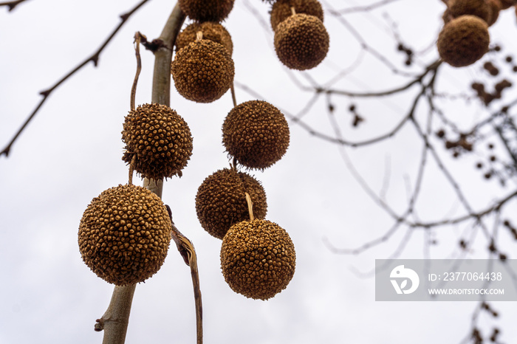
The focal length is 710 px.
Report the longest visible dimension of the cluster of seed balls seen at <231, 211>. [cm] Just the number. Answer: 6.7
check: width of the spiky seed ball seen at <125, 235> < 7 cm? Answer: Yes.
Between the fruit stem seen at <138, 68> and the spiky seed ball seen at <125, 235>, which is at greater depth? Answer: fruit stem
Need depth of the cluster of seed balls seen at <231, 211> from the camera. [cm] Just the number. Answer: 24.1
